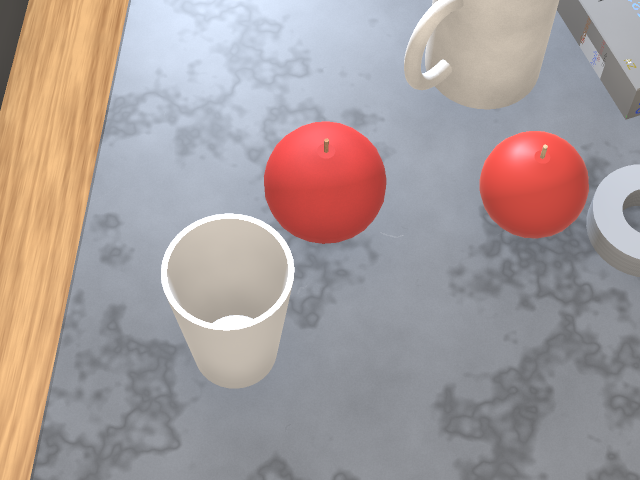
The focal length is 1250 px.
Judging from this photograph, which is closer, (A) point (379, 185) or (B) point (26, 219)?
(A) point (379, 185)

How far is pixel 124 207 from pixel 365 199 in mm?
150

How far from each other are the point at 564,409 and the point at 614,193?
0.134 metres

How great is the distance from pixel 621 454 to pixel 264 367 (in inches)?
7.70

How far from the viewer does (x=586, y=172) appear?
70.5 centimetres

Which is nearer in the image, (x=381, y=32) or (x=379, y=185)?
(x=379, y=185)

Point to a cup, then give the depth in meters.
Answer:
[229, 290], 0.679 meters

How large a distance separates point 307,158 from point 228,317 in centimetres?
10.0

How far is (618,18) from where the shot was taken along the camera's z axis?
2.546ft

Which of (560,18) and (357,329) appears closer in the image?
(357,329)

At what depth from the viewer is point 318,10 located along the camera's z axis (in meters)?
0.816

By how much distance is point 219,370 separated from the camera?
655 millimetres

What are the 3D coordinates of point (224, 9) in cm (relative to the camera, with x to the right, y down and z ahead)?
(-6.2, -15.0, 81.5)

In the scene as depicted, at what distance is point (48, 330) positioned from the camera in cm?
147.8

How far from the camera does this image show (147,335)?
27.41 inches

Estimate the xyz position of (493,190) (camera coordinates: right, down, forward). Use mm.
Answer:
(97, -28, 700)

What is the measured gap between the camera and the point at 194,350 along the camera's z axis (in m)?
0.646

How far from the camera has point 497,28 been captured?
711 millimetres
